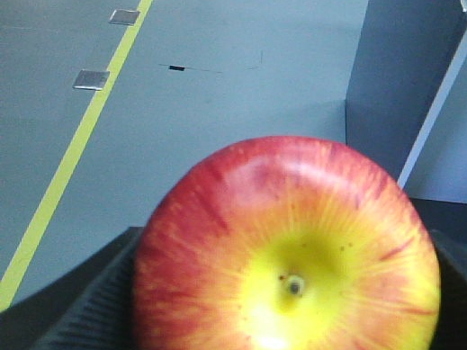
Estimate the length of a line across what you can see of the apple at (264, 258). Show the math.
Actual span ≈ 7.0 cm
Endpoints: (135, 258), (435, 258)
Apparent span = 435 − 135 = 300 px
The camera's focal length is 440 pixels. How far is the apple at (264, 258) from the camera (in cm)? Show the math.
Depth = focal length × actual span / apparent span = 440 × 7.0 / 300 = 10.3 cm
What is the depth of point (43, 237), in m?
1.391
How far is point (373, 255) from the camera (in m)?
0.100
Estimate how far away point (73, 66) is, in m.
1.898
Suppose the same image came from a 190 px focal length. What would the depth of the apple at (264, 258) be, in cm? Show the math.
Depth = focal length × actual span / apparent span = 190 × 7.0 / 300 = 4.4 cm
